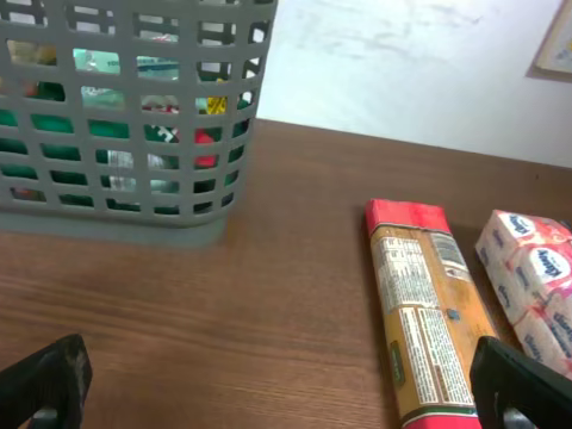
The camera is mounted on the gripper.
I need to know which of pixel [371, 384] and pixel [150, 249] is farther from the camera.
The more distant is pixel [150, 249].
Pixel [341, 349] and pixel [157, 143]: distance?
The distance is about 19.8cm.
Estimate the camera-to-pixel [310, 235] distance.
Roughly 39.0cm from the viewpoint.
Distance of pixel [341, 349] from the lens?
The depth is 28.7cm.
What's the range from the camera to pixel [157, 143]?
The depth is 26.3cm.
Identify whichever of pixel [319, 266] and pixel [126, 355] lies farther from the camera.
That would be pixel [319, 266].
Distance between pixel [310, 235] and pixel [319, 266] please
About 4.3cm, straight-line.
